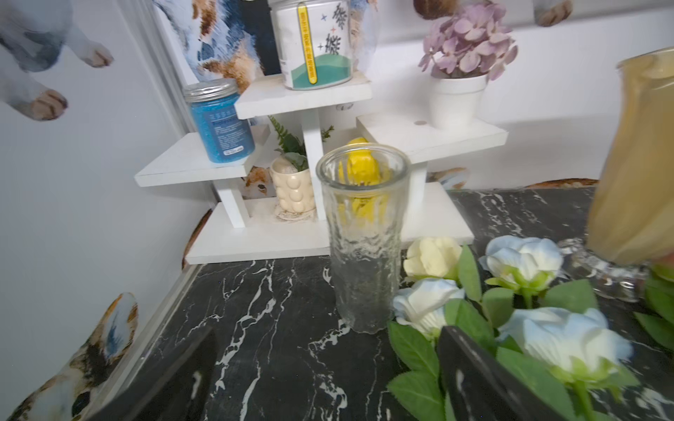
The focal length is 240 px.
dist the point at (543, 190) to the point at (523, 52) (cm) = 23.4
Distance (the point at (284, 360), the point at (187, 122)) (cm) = 43.4
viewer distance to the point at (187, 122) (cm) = 46.0
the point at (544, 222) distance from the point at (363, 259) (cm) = 35.8
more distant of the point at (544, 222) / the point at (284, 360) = point at (544, 222)
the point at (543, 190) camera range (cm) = 44.1
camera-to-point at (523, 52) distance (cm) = 36.1
